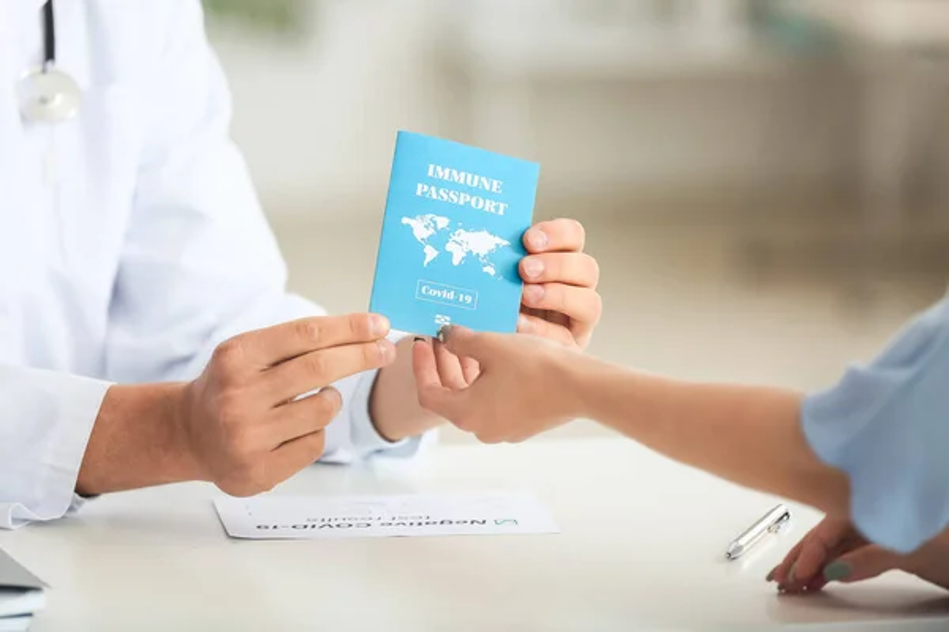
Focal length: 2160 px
Measure the width of the stethoscope chest piece located at (48, 95) from the image. [m] Answer in a sentence. Answer: The true width of the stethoscope chest piece located at (48, 95) is 0.05 m.
What's the silver pen located at (758, 531)'s width? [m] Answer in a sentence. Answer: To grasp the silver pen located at (758, 531), the gripper must open about 0.01 m.
How far off is the immune passport booklet located at (453, 237) from whoever took this picture? [m] Answer in a sentence. Answer: The scene depth at the immune passport booklet located at (453, 237) is 1.44 m.
Across, is the immune passport booklet located at (453, 237) bigger than 0.2 m? Reply YES or NO. Answer: NO
distance camera the silver pen located at (758, 531)
[m] Answer in a sentence. Answer: Along the camera's viewing axis, the silver pen located at (758, 531) is 1.42 m out.
